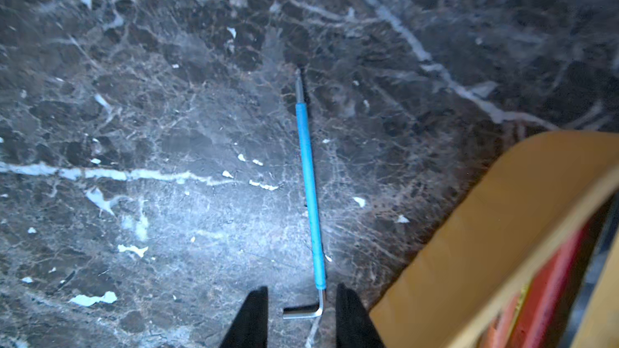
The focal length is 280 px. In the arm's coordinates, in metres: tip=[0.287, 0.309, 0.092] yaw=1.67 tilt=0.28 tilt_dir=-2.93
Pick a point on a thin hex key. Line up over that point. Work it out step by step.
Thin hex key: pixel (309, 187)
Where the gripper would land: (304, 203)
Error right in the image ≈ 0.002 m
Error up in the image ≈ 0.011 m
Image right, in the arm's axes = (cos(yaw), sin(yaw)) = (cos(1.67), sin(1.67)) = (-0.099, 0.995)
Image up, in the arm's axes = (-sin(yaw), cos(yaw)) = (-0.995, -0.099)
Move = error right × image right + error up × image up = 0.002 × (-0.099, 0.995) + 0.011 × (-0.995, -0.099) = (-0.011, 0.001) m
New position = tip + move = (0.287, 0.309) + (-0.011, 0.001) = (0.276, 0.310) m
Length of the move = √((-0.011)² + 0.001²) = 0.011 m
Lined up to begin with (within 0.02 m)? 0.011 < 0.02, so yes
